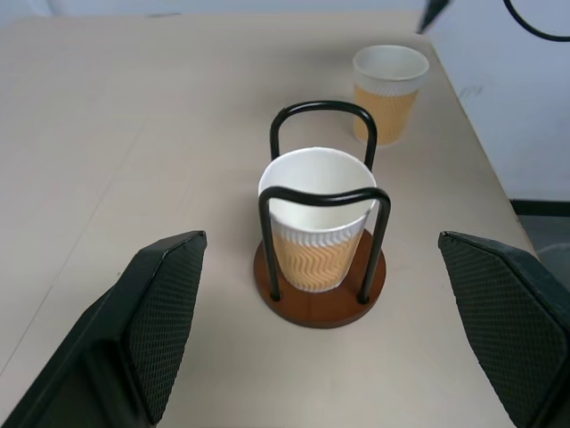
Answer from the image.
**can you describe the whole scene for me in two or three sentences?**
a paper cup with a tan wavy band sits in a holder with a round brown base and two black wire loops, on a pale tabletop. another similar cup stands farther back near the table's edge. two dark, textured gripper fingers reach in from the bottom left and right.

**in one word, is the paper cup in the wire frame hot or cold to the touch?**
unknown

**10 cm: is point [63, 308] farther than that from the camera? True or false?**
True.

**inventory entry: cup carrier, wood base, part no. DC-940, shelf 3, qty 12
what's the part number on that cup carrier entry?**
the part number is DC-940.

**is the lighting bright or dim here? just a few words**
fairly bright and even

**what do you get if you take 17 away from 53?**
53 minus 17 is 36.

